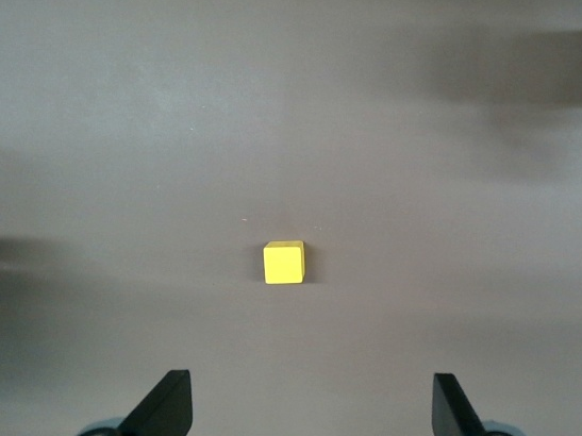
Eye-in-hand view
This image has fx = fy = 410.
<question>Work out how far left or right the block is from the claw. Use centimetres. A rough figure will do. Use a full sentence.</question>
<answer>For the fingers to line up with the block, the hand should shift 6 centimeters left.</answer>
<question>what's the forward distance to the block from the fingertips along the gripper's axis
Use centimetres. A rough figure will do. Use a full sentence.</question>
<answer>Along where the gripper points, the separation between its tips and the block is 37 centimeters.</answer>
